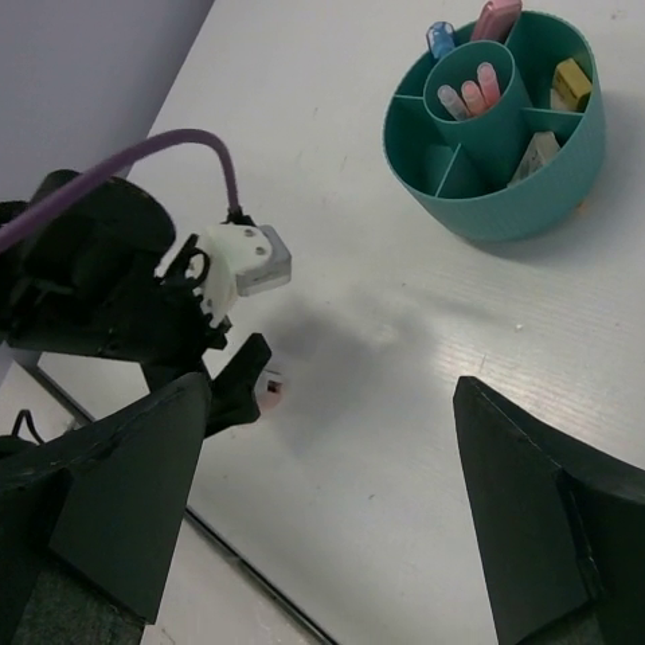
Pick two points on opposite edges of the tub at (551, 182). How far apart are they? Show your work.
Real size ≈ 14.9 cm
Opposite edges: (384, 154), (602, 108)
Size in pixels = √((602 - 384)² + (154 - 108)²) = 223 px
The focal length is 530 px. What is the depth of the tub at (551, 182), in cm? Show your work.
Depth = focal length × real size / size in pixels = 530 × 14.9 / 223 = 35.4 cm
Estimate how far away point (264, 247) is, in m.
0.356
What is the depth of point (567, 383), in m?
0.370
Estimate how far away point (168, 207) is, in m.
0.679
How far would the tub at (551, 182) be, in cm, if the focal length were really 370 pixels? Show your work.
Depth = focal length × real size / size in pixels = 370 × 14.9 / 223 = 24.7 cm
